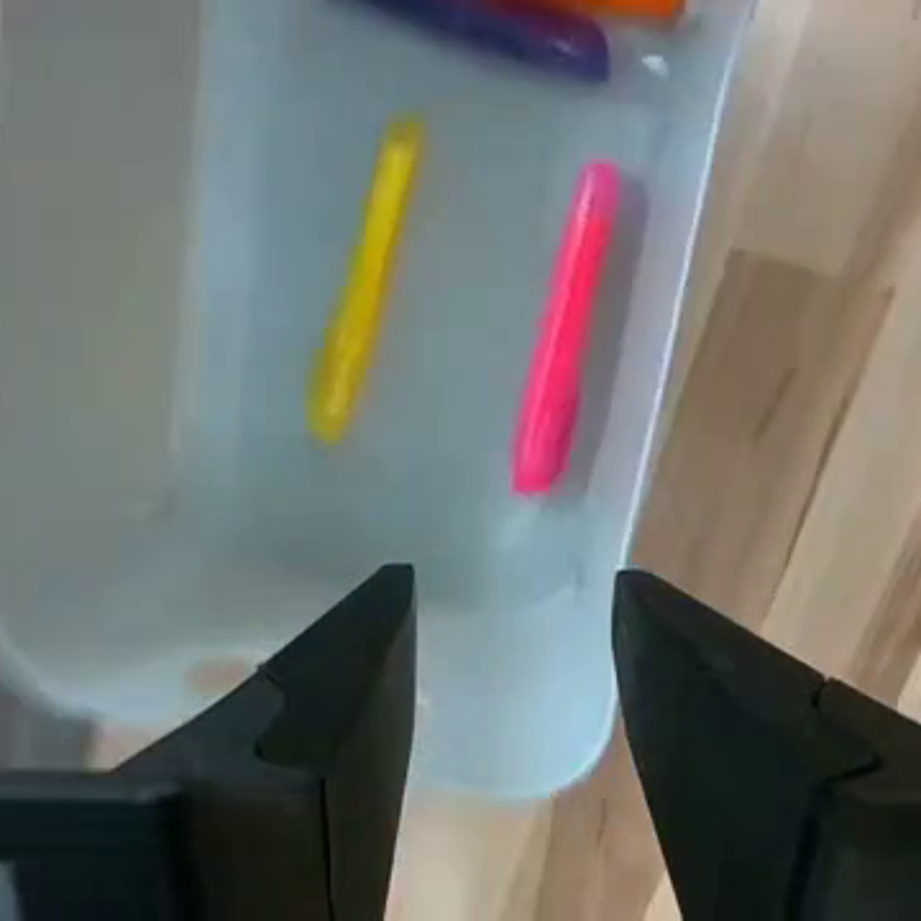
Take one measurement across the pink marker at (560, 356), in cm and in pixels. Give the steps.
True span ≈ 8.8 cm
Endpoints: (534, 494), (597, 162)
Span in the image = √((597 - 534)² + (494 - 162)²) = 338 px
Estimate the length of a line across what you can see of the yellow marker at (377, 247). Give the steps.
True span ≈ 8.9 cm
Endpoints: (319, 438), (417, 120)
Span in the image = √((417 - 319)² + (438 - 120)²) = 333 px
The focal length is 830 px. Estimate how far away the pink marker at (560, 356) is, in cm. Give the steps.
Distance from the camera = focal length × true span / span in the image = 830 × 8.8 / 338 = 21.6 cm
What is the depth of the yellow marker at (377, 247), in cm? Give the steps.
Distance from the camera = focal length × true span / span in the image = 830 × 8.9 / 333 = 22.2 cm
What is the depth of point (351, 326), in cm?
22.6
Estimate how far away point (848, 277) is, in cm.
21.1
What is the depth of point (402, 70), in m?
0.210
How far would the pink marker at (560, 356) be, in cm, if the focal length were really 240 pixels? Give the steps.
Distance from the camera = focal length × true span / span in the image = 240 × 8.8 / 338 = 6.2 cm
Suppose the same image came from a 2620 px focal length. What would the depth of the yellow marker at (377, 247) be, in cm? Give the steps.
Distance from the camera = focal length × true span / span in the image = 2620 × 8.9 / 333 = 70.0 cm
